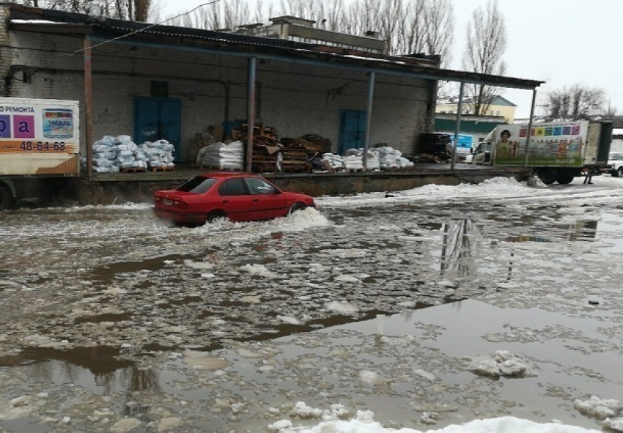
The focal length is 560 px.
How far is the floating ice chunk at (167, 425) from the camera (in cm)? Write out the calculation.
Endpoints: (157, 425), (181, 422)
Physical span ≈ 19.7 cm
Span in the image = sqrt((181 - 157)^2 + (425 - 422)^2) = 24 px
Depth = focal length * physical span / span in the image = 560 * 19.7 / 24 = 459.7 cm
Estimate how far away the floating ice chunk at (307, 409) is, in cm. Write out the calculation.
Endpoints: (293, 405), (320, 416)
Physical span ≈ 24.7 cm
Span in the image = sqrt((320 - 293)^2 + (416 - 405)^2) = 29 px
Depth = focal length * physical span / span in the image = 560 * 24.7 / 29 = 477.0 cm
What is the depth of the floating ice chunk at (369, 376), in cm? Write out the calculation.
Endpoints: (359, 376), (379, 376)
Physical span ≈ 19.8 cm
Span in the image = 379 - 359 = 20 px
Depth = focal length * physical span / span in the image = 560 * 19.8 / 20 = 554.4 cm
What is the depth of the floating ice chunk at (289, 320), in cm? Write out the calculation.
Endpoints: (278, 318), (301, 322)
Physical span ≈ 29.6 cm
Span in the image = sqrt((301 - 278)^2 + (322 - 318)^2) = 23 px
Depth = focal length * physical span / span in the image = 560 * 29.6 / 23 = 720.7 cm
